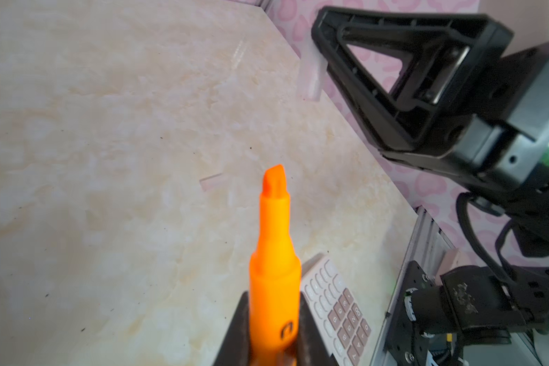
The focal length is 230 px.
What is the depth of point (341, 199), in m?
0.460
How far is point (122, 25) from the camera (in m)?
0.368
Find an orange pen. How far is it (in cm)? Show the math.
Location: (281, 319)
Endpoints: (249, 272), (300, 273)
Size in the image = sqrt((300 - 249)**2 + (273 - 272)**2) = 51 px
Real size ~ 1.4 cm
Distance = focal length * real size / size in the image = 230 * 1.4 / 51 = 6.3 cm
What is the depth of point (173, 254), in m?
0.252
